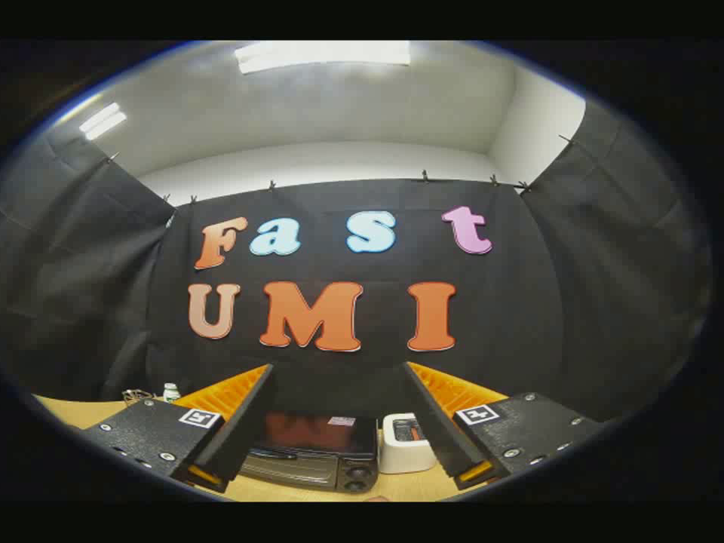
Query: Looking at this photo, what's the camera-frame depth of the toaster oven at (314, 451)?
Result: 40.4 cm
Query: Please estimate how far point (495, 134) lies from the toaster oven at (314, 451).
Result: 292.1 cm
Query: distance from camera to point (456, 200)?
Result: 106.8 cm
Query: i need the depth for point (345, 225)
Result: 105.4 cm
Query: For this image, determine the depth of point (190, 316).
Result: 97.4 cm
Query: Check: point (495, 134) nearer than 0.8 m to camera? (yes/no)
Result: no
